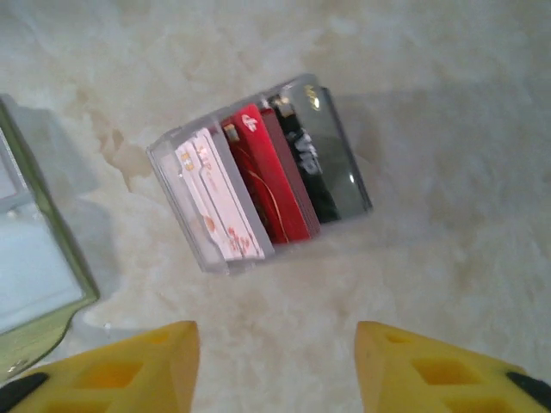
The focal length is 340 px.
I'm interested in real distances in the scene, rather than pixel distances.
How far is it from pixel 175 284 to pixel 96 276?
5.7 centimetres

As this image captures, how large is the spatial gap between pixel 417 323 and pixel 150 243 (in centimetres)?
25.4

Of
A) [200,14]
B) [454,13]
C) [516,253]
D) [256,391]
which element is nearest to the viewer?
[200,14]

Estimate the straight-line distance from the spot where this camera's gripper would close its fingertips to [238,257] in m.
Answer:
0.144

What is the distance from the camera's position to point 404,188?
0.308 m

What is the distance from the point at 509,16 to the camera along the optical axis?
0.322m

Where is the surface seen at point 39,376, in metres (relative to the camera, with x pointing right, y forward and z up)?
(-0.044, 0.063, -0.031)

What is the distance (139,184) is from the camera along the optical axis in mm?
253

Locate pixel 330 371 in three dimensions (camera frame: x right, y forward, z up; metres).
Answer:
(0.049, 0.303, -0.145)

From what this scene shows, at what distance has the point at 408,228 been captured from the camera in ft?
1.023

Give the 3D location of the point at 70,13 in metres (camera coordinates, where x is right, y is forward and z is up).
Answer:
(-0.143, 0.233, 0.137)

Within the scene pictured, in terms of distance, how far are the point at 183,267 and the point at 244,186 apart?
3.67 inches

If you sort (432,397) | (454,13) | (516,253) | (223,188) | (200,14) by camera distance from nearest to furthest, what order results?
(432,397) → (223,188) → (200,14) → (454,13) → (516,253)

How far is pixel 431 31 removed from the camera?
30.3 cm

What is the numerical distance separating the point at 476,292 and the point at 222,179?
284 mm

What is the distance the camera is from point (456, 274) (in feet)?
1.080

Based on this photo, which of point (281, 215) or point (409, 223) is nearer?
point (281, 215)

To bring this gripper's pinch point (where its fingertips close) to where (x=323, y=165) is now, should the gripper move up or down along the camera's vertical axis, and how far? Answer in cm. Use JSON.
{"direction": "up", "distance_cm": 6.4}

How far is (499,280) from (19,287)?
42.1 cm

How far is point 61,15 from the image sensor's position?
232mm

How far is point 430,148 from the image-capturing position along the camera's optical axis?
31.1 centimetres

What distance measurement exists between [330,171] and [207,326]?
0.158 meters

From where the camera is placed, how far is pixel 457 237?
0.326 m

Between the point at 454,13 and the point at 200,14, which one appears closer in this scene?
the point at 200,14

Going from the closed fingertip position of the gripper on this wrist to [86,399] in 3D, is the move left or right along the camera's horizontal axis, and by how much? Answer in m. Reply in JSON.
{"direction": "left", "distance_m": 0.033}

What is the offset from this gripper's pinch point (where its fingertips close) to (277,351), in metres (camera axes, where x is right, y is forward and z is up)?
(0.001, 0.196, -0.086)

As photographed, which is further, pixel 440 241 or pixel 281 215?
pixel 440 241
